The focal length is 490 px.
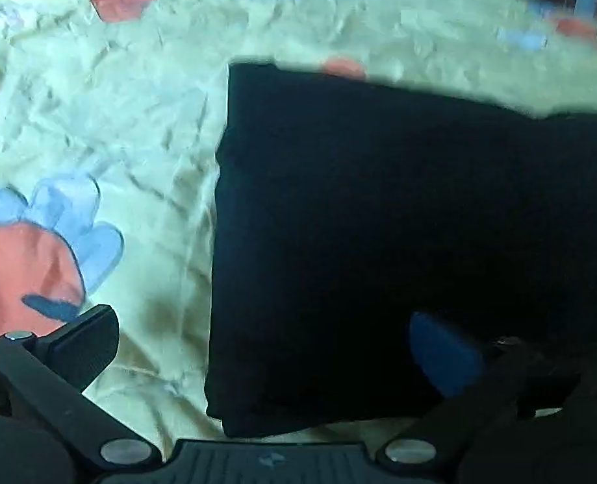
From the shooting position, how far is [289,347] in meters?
0.15

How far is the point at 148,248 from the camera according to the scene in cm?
19.8

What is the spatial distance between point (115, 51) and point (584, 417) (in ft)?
1.26

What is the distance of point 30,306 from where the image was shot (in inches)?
6.88

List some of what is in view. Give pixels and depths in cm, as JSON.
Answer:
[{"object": "yellow bedspread", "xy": [30, 126], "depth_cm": 26.4}, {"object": "black pants", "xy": [406, 230], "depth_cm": 18.7}]

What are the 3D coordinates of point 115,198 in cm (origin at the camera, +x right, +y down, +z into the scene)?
(-8.6, -2.0, 21.9)

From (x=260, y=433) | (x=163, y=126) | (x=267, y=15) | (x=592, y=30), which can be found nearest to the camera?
(x=260, y=433)

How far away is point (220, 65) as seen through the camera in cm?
33.7

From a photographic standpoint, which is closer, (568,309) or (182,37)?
(568,309)

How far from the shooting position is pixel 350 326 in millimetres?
155

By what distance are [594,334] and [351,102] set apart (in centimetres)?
17.0

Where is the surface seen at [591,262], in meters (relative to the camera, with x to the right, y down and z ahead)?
(0.125, 0.011, 0.182)

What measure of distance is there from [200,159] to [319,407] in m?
0.15

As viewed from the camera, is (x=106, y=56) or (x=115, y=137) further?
(x=106, y=56)

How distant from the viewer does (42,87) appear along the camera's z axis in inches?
12.00

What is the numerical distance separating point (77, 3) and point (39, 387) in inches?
19.57

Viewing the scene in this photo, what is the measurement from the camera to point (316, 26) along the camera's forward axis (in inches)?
16.31

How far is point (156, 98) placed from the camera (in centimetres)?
29.7
